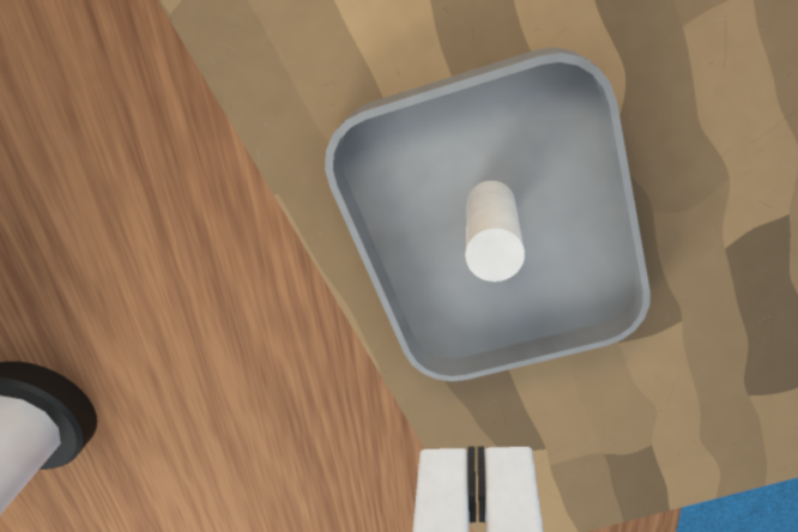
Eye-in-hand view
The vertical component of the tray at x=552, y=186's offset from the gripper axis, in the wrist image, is 0.003 m up.
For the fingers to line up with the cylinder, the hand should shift 0.011 m to the right.
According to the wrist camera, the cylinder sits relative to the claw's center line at 0.004 m up.
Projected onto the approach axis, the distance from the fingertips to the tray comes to 0.219 m.
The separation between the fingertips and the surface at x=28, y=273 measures 0.377 m.
